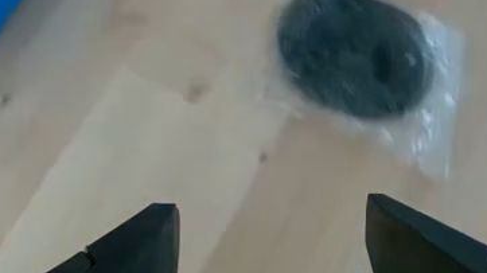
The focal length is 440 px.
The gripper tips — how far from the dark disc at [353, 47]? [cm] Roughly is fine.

It measures 17 cm.

